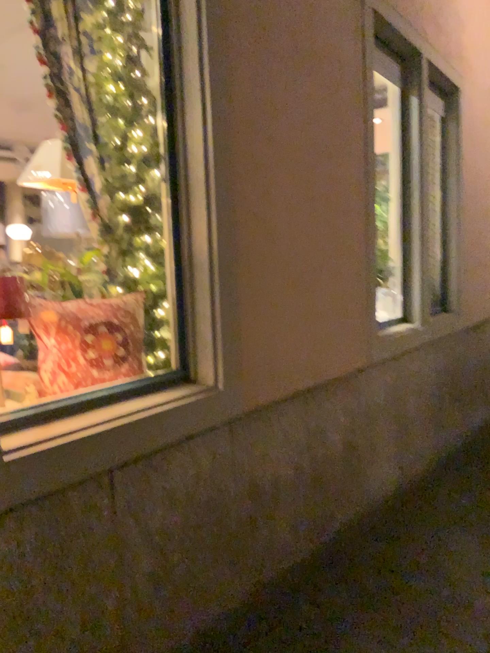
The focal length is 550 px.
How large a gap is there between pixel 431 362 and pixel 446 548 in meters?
1.65

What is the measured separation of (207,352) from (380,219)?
2412mm

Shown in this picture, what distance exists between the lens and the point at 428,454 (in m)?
4.28

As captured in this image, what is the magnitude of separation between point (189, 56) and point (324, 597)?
7.77 ft

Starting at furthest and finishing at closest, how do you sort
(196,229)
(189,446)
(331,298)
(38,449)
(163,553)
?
(331,298) → (196,229) → (189,446) → (163,553) → (38,449)

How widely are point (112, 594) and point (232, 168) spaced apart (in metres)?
1.61

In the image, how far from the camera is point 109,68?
83.7 inches

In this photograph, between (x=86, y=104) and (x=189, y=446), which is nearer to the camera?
(x=189, y=446)

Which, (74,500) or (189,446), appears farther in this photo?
(189,446)

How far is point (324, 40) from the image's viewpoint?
2.85 m

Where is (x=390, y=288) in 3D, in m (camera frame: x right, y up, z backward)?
(1.14, 0.24, -4.25)

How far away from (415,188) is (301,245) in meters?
2.06

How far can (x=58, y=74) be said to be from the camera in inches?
85.8

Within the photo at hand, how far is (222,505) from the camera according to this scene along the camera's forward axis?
214 centimetres

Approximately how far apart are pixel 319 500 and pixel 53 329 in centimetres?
162

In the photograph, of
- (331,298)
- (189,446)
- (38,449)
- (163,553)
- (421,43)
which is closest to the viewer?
(38,449)

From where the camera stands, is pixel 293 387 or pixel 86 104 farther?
pixel 293 387

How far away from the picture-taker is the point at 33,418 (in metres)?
1.65

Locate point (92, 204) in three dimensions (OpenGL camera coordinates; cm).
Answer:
(-64, 49, -231)

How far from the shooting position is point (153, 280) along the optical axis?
2.26 meters

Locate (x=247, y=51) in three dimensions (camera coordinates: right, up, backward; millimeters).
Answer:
(15, 1137, -2311)

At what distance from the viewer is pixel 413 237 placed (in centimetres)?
434

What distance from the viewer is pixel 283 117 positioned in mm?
2549
